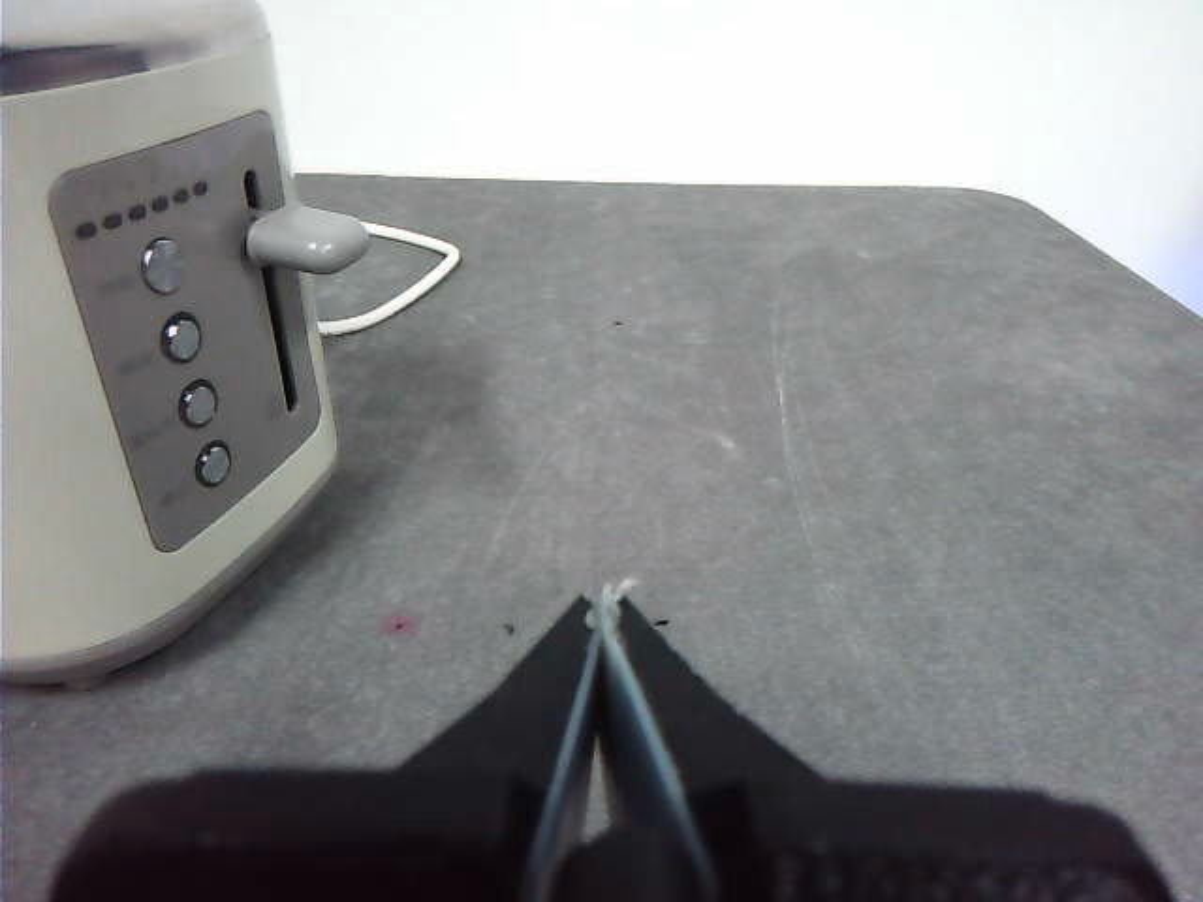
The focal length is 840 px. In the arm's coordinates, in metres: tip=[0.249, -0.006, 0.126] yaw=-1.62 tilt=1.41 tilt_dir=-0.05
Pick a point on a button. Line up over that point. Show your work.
Button: pixel (164, 267)
Going straight down, the gripper lands: below the picture
Error right in the picture: about -0.119 m
Error up in the picture: about 0.112 m
Picture right, in the arm's axes = (cos(yaw), sin(yaw)) = (cos(-1.62), sin(-1.62)) = (-0.049, -0.999)
Picture up, in the arm's axes = (-sin(yaw), cos(yaw)) = (0.999, -0.049)
Move = error right * picture right + error up * picture up = -0.119 * (-0.049, -0.999) + 0.112 * (0.999, -0.049) = (0.118, 0.113) m
Goal = tip + move = (0.249, -0.006) + (0.118, 0.113) = (0.367, 0.107) m
Distance to move = sqrt(0.118^2 + 0.113^2) = 0.163 m
Lined up before moving (within 0.02 m)? 0.163 >= 0.02, so no
